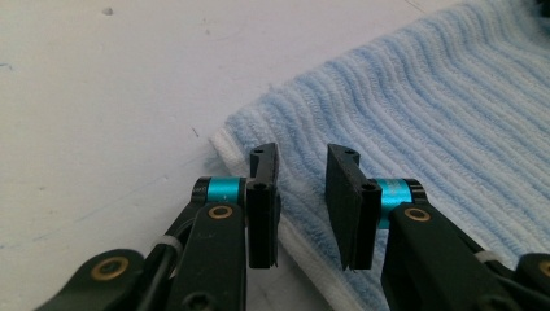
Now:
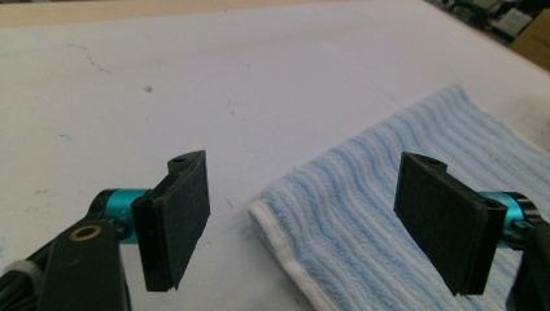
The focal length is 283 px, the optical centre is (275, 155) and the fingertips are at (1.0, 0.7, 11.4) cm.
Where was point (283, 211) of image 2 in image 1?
[250, 142]
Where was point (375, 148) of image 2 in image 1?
[384, 58]
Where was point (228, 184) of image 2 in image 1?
[196, 111]
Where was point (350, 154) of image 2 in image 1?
[348, 66]
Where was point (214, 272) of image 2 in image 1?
[169, 209]
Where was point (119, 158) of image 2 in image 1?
[69, 87]
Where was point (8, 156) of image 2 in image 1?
out of view
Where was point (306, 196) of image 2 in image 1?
[282, 119]
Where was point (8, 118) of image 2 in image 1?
out of view
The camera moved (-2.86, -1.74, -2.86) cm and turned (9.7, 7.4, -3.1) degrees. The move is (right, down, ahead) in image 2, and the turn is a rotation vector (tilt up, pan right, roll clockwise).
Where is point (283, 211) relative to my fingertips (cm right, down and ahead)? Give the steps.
In image 1: (250, 142)
Lens distortion: small
With the camera's turn undone = (250, 142) rotated by (-9.7, -7.4, 3.1) degrees = (212, 188)
Parallax in x = 212 − 283 = -71 px
Pixels from centre = 212 − 275 = -63 px
Depth = (focal length × move right − pixels from centre × move ahead) / parallax = (283 × (-2.86) − (-63) × (-2.86)) / (-71) = (-809.38 − 180.18) / (-71) = -989.56 / (-71) = 13.9 cm
Right of the camera = (x − centre x) × depth / focal length = (283 − 275) × 13.9 / 283 = 0.4 cm
Down from the camera = (y − centre y) × depth / focal length = (211 − 155) × 13.9 / 283 = 2.8 cm
From the fingertips = (right, down, depth) − fingertips = (0.4, 2.8, 13.9) − (1.0, 0.7, 11.4) = (-0.6, 2.1, 2.5) cm
Between the fingers? no
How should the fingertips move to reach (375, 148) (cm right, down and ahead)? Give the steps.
In image 1: (384, 58)
Lens distortion: small
With the camera's turn undone = (384, 58) rotated by (-9.7, -7.4, 3.1) degrees = (344, 116)
Parallax in y = 116 − 148 = -32 px
Pixels from centre = 116 − 155 = -39 px
Depth = (focal length × move down − pixels from centre × move ahead) / parallax = (283 × (-1.74) − (-39) × (-2.86)) / (-32) = (-492.42 − 111.54) / (-32) = -603.96 / (-32) = 18.9 cm
Right of the camera = (x − centre x) × depth / focal length = (375 − 275) × 18.9 / 283 = 6.7 cm
Down from the camera = (y − centre y) × depth / focal length = (148 − 155) × 18.9 / 283 = -0.5 cm
From the fingertips = (right, down, depth) − fingertips = (6.7, -0.5, 18.9) − (1.0, 0.7, 11.4) = (5.7, -1.2, 7.5) cm
Between the fingers? no
